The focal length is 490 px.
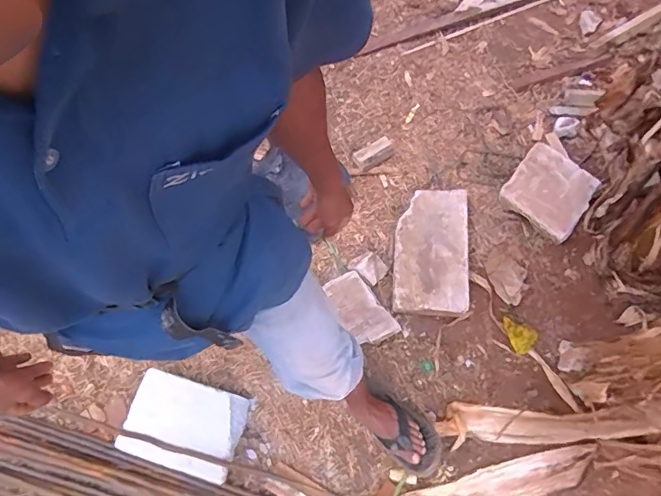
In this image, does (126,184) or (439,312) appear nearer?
(126,184)

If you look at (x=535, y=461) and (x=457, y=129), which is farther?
(x=457, y=129)

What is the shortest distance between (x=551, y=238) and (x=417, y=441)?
0.630 m

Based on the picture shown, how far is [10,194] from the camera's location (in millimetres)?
239

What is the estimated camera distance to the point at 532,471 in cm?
112.1

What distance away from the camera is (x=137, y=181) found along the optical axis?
28.5 cm

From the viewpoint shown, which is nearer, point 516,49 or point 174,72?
point 174,72

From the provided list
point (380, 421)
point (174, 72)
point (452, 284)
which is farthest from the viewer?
point (452, 284)

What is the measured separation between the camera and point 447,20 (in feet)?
5.041

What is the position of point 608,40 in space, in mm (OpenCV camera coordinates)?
(826, -616, 1452)

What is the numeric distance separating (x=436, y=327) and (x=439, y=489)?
0.377m

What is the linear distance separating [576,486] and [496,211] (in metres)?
0.693

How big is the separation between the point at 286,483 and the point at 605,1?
169.7cm

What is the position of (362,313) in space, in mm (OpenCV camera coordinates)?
(80, 164, 1226)

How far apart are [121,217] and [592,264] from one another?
4.013 ft

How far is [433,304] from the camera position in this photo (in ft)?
4.037

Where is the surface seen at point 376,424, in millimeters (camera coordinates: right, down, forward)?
(107, 406, 1124)

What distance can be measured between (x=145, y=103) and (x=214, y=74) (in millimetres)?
45

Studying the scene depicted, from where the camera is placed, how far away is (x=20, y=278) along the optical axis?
30.3 cm

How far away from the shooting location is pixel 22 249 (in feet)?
0.897

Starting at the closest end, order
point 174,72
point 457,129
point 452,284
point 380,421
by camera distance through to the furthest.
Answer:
point 174,72 < point 380,421 < point 452,284 < point 457,129

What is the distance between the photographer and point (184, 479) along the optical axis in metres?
1.127

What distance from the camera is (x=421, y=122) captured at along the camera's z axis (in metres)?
1.476
